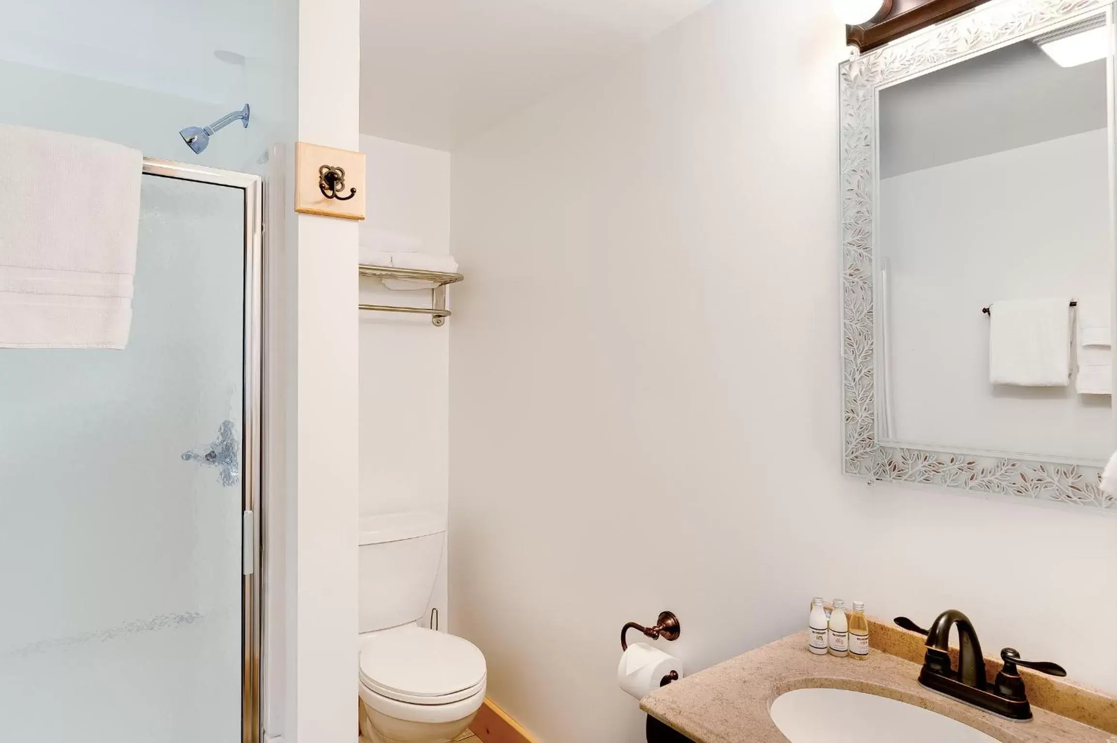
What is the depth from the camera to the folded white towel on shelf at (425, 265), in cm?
263.3
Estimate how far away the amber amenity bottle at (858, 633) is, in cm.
131.3
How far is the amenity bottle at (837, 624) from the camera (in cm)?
132.4
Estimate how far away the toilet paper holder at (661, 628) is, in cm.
181.4
